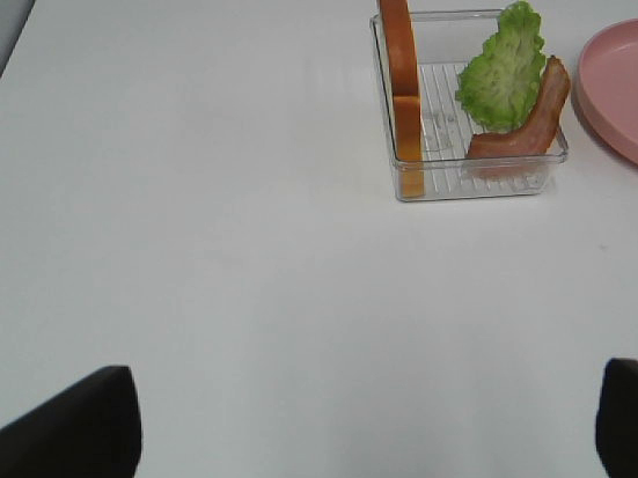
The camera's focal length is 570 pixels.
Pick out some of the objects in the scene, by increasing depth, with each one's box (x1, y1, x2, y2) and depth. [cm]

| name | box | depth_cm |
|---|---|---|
| green lettuce | [456, 0, 545, 132] | 52.2 |
| clear plastic basket | [371, 9, 569, 201] | 54.9 |

